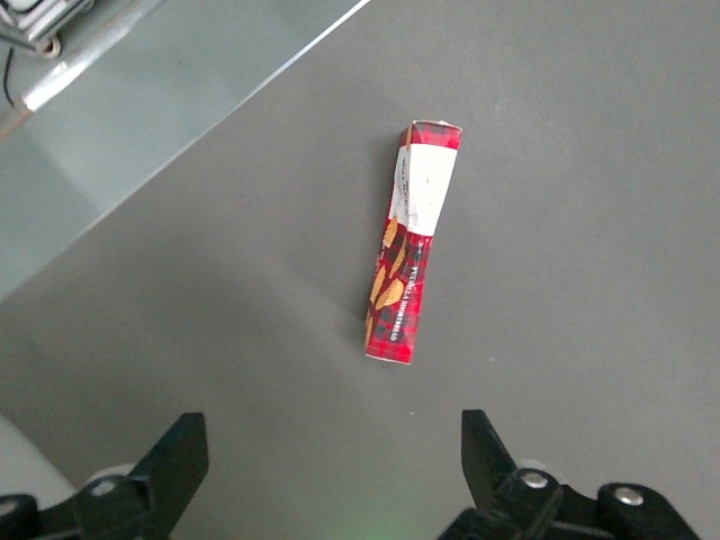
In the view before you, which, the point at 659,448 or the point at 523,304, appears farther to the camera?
the point at 659,448

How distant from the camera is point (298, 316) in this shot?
495 millimetres

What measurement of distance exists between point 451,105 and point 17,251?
4.475 feet

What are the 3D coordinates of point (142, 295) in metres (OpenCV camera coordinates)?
(-0.251, 0.022, 0.494)

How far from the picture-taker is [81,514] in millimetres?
95

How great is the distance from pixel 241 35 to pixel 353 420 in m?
1.054

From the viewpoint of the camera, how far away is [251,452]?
21.08 inches

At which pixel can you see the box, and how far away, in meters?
(411, 243), 0.366 meters

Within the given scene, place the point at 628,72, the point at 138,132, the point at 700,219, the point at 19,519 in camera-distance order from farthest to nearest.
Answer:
the point at 138,132
the point at 700,219
the point at 628,72
the point at 19,519

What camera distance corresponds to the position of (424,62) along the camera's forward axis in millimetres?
435

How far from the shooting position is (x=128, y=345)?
50.9cm

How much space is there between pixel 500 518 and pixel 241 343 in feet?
1.485

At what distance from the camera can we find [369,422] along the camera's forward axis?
1.711 feet

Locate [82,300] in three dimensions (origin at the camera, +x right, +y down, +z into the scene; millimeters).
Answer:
(-322, 29, 498)

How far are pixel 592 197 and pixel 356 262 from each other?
26.0cm

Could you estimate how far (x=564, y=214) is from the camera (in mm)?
464

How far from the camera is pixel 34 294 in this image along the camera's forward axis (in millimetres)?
498

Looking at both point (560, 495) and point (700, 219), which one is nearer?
point (560, 495)
